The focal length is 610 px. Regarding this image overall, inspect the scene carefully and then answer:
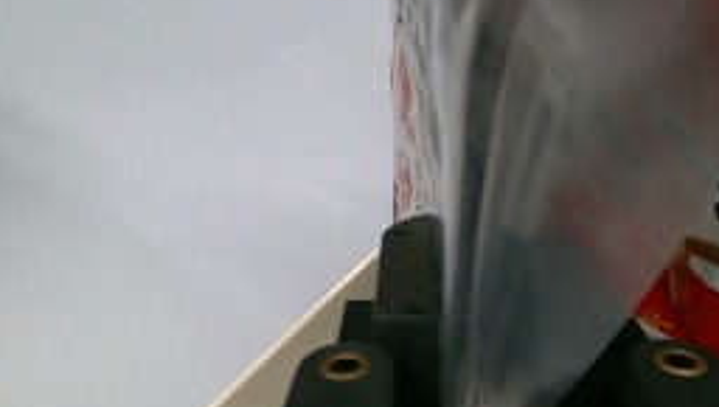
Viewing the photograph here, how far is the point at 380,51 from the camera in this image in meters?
0.44

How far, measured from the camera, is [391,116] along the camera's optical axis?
0.39m

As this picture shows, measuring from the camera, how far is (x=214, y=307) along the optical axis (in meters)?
0.31

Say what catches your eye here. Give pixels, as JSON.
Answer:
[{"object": "bag", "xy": [563, 141]}]

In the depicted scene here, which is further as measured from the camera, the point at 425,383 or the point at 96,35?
the point at 96,35

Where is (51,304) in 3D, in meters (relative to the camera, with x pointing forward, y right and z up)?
(0.327, -0.155, -0.052)

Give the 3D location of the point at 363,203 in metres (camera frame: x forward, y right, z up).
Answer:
(0.341, 0.003, 0.000)

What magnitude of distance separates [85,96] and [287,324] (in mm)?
262

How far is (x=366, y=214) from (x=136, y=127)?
18.2 cm

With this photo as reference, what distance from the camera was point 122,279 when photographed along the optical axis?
1.088 feet

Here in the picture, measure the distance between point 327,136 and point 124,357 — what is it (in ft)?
0.56

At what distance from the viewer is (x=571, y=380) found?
0.08 meters

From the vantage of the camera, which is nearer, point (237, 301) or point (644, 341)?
point (644, 341)

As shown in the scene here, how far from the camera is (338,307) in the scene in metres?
0.24

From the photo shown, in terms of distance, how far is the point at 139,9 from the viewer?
0.54 metres

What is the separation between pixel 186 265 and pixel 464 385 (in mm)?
278

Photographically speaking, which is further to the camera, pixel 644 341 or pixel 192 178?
pixel 192 178

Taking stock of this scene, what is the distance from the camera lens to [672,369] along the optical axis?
0.07 meters
